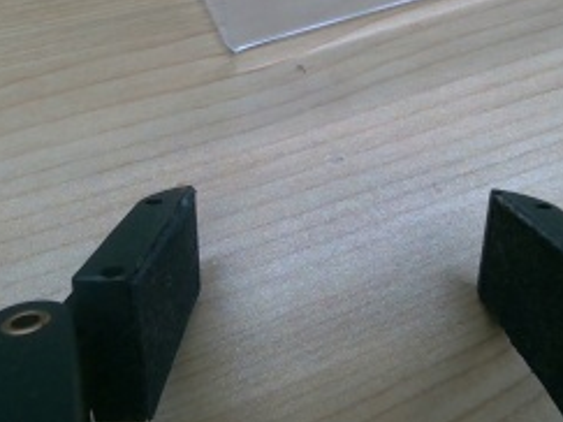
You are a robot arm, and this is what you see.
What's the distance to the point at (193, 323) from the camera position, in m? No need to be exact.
0.14 m
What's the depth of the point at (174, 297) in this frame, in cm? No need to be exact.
9 cm
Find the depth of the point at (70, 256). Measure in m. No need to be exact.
0.15 m
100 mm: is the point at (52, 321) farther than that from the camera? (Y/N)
N
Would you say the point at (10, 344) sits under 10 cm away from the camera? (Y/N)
Y
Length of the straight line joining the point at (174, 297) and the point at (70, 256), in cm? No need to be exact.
7 cm
